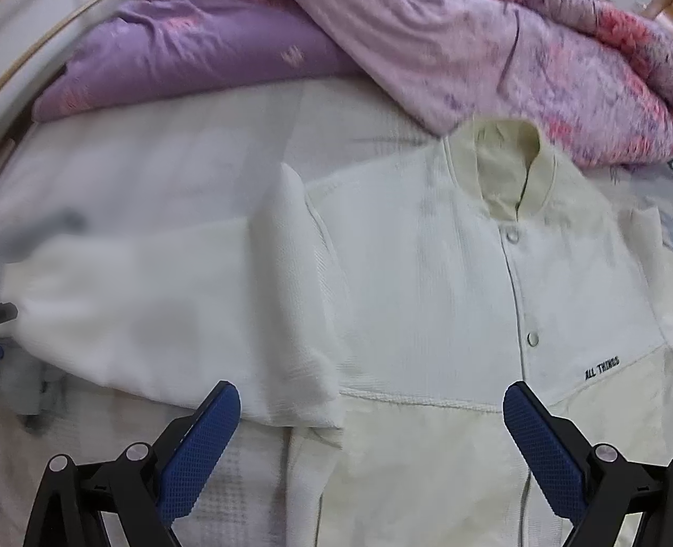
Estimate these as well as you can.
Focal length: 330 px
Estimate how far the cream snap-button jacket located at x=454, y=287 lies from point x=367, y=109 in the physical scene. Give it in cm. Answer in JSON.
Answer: {"answer_cm": 31.3}
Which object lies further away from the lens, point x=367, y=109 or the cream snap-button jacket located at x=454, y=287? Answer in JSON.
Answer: {"answer": "point x=367, y=109"}
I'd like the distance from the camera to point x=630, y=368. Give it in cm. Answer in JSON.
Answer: {"answer_cm": 26.2}
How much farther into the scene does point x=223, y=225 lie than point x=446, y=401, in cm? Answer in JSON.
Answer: {"answer_cm": 8.9}
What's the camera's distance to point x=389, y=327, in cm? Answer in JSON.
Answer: {"answer_cm": 31.5}
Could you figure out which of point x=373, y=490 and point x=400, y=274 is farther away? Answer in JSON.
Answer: {"answer": "point x=400, y=274"}
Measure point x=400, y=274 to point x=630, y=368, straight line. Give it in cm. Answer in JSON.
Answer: {"answer_cm": 31.5}
